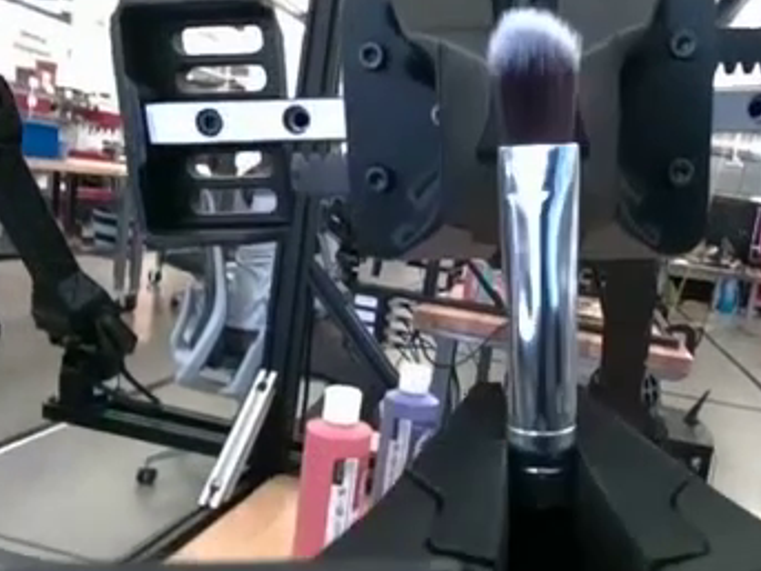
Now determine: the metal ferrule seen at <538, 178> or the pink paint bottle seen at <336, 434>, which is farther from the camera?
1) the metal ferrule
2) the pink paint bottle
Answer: 2
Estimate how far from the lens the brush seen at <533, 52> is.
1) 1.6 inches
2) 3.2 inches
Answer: 2
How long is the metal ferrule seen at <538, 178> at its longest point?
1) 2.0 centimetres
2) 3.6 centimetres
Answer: 2
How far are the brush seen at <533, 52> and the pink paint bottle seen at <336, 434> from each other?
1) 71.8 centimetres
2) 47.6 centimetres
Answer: 2
